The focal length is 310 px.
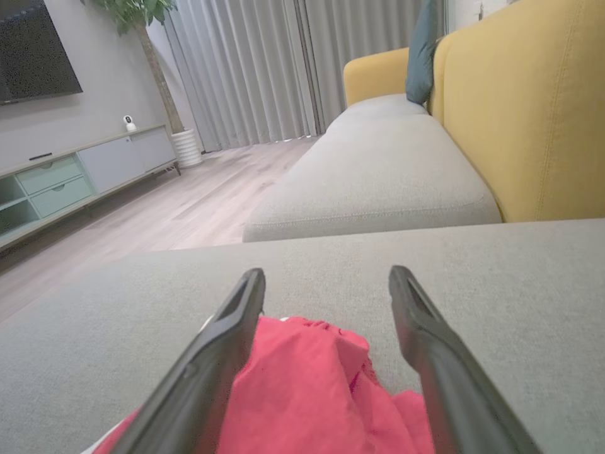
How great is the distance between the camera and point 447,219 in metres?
0.58

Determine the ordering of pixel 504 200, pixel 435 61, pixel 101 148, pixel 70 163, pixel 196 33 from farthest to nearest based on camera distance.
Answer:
1. pixel 196 33
2. pixel 101 148
3. pixel 70 163
4. pixel 435 61
5. pixel 504 200

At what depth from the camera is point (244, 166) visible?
119.84 inches

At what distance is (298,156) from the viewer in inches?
115.02

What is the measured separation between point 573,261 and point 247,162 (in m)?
3.01

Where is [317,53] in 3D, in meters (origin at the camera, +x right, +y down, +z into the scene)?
(0.173, -1.866, 3.485)

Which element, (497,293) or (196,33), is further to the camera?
(196,33)

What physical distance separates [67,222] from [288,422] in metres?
2.93

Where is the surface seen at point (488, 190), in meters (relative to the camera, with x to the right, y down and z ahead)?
(0.383, -0.075, 0.620)

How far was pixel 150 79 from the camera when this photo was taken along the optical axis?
343.3 cm

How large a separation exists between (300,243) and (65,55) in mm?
3039

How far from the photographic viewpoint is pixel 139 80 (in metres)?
3.29

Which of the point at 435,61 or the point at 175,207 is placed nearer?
the point at 435,61

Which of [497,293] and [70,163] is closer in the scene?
[497,293]

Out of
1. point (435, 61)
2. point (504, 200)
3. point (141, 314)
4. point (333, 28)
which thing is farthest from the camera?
point (333, 28)

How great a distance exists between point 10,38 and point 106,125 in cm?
84.0

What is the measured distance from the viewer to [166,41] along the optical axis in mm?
3722

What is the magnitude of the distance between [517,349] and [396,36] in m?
3.72

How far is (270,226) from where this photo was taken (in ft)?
2.29

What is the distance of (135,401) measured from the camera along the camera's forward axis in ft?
0.88

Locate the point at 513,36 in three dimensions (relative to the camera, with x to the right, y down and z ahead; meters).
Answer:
(0.384, -0.349, 0.555)

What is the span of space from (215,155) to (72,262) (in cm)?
251.2

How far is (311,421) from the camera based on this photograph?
14.6cm
